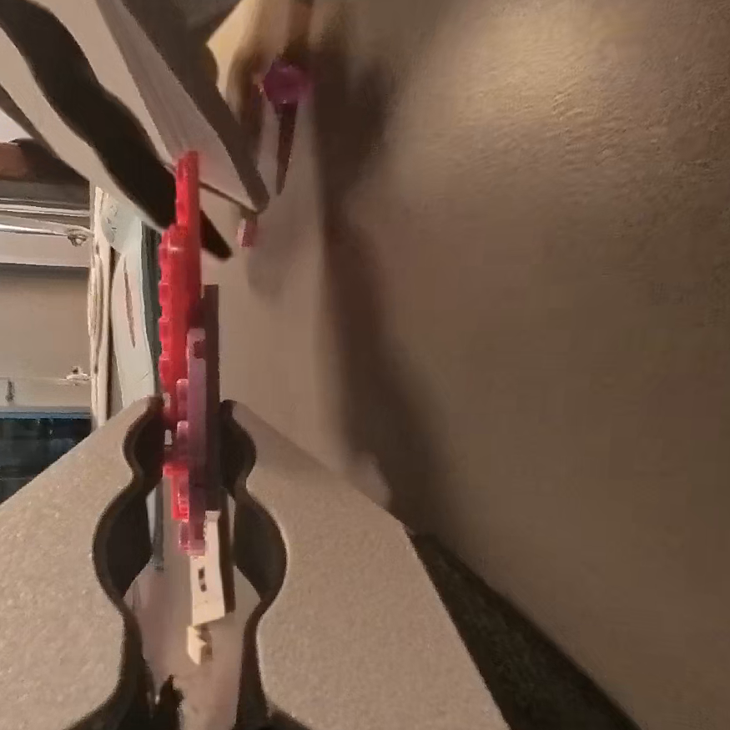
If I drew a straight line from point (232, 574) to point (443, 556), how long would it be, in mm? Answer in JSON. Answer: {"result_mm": 129}
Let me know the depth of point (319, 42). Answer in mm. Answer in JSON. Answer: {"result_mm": 166}
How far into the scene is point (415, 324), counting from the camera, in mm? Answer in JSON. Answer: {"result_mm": 121}
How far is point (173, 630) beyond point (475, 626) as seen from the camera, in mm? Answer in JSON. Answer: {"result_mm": 201}
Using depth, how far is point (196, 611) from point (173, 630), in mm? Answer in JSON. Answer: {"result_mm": 65}
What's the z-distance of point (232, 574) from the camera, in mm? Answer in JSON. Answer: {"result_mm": 205}
